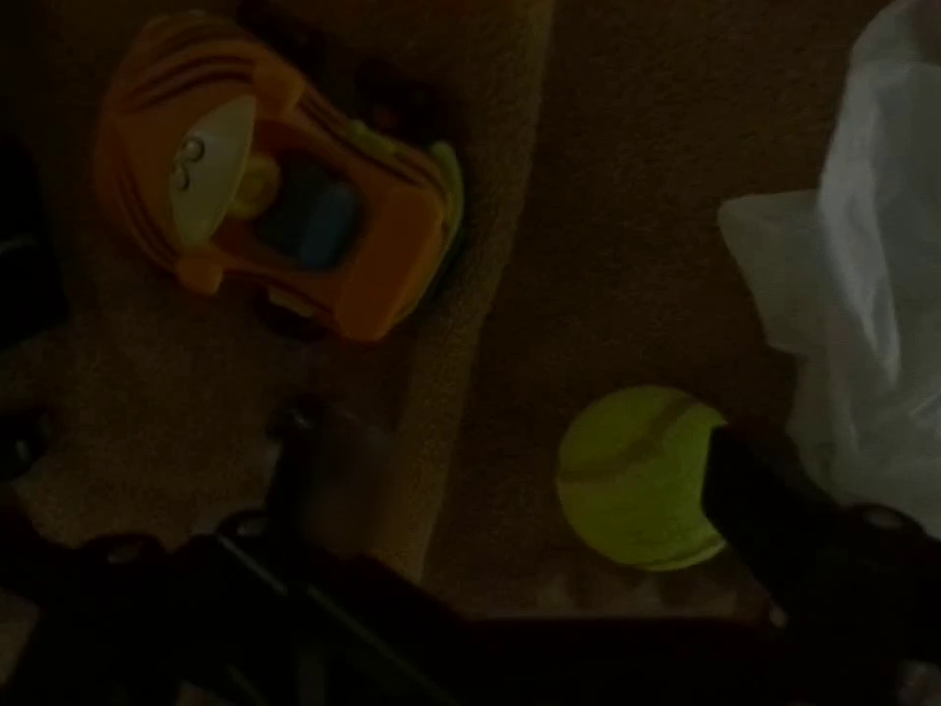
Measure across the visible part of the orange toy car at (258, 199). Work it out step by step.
Real span ≈ 6.9 cm
Edges: (199, 292), (325, 97)
Span in pixels = √((325 − 199)² + (292 − 97)²) = 232 px
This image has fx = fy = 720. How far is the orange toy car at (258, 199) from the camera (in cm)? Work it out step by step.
Distance from the camera = focal length × real span ÷ span in pixels = 720 × 6.9 ÷ 232 = 21.4 cm
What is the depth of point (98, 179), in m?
0.217
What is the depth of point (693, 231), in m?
0.246
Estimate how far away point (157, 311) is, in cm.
27.7
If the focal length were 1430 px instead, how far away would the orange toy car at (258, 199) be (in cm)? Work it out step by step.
Distance from the camera = focal length × real span ÷ span in pixels = 1430 × 6.9 ÷ 232 = 42.5 cm
